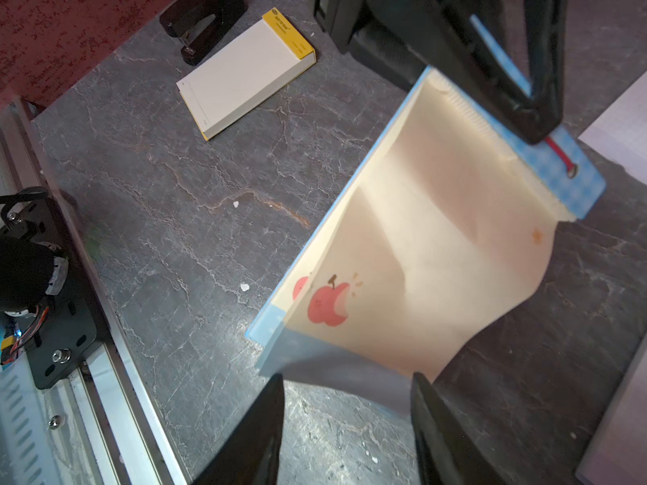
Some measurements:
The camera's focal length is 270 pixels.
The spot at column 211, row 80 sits 12.6 inches from the camera.
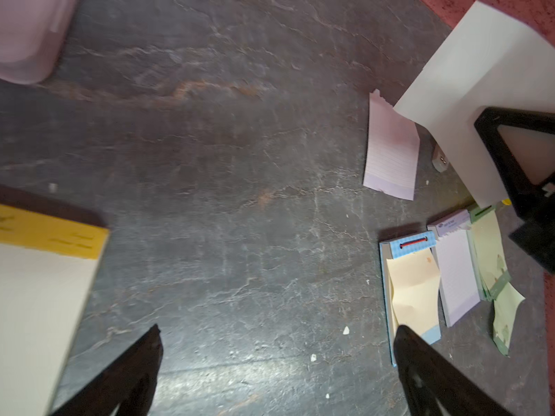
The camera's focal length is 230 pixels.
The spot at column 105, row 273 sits 6.7 inches from the camera.
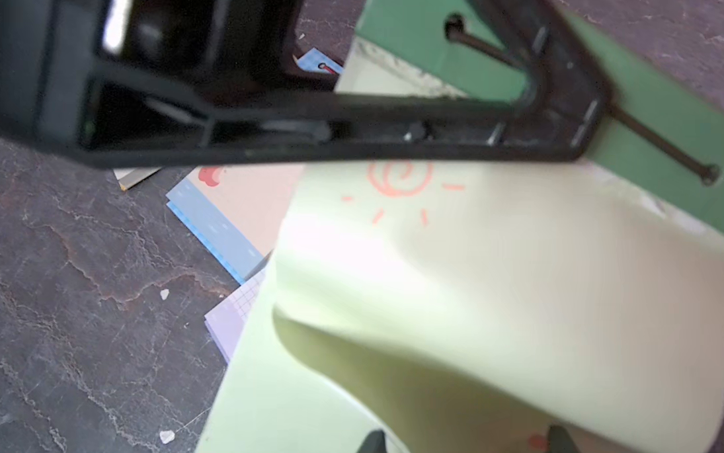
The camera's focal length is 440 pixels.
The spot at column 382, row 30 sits 3.0 inches from the camera.
